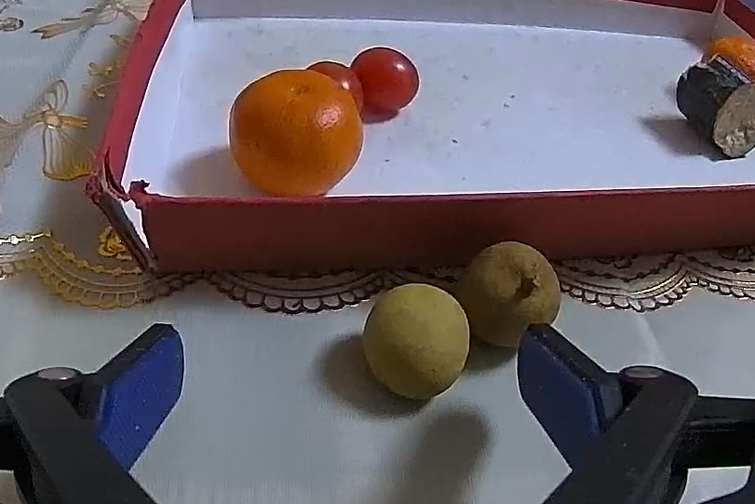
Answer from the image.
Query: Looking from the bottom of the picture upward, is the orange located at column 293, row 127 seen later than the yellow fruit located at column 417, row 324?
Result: Yes
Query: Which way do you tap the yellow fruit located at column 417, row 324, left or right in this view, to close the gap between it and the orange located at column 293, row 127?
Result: Left
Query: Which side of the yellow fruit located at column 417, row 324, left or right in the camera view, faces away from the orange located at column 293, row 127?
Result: Right
